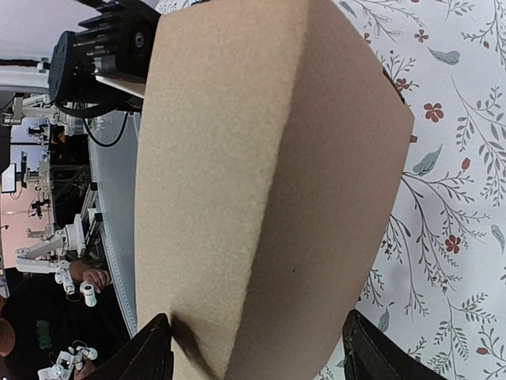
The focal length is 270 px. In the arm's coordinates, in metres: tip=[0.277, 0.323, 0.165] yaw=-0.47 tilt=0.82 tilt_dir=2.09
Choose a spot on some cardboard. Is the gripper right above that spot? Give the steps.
Cardboard: pixel (277, 127)
Where the gripper would land: (257, 327)
Offset right in the picture: about 0.029 m
Offset up in the picture: about 0.066 m
Picture right, in the arm's axes = (cos(yaw), sin(yaw)) = (cos(-0.47), sin(-0.47)) = (0.892, -0.453)
Picture up, in the arm's axes = (-sin(yaw), cos(yaw)) = (0.453, 0.892)
Move = offset right * picture right + offset up * picture up = 0.029 * (0.892, -0.453) + 0.066 * (0.453, 0.892) = (0.056, 0.046) m
Goal = tip + move = (0.277, 0.323) + (0.056, 0.046) = (0.333, 0.369) m
Distance to move = sqrt(0.056^2 + 0.046^2) = 0.072 m
Lined up (within 0.02 m)? 0.072 >= 0.02, so no
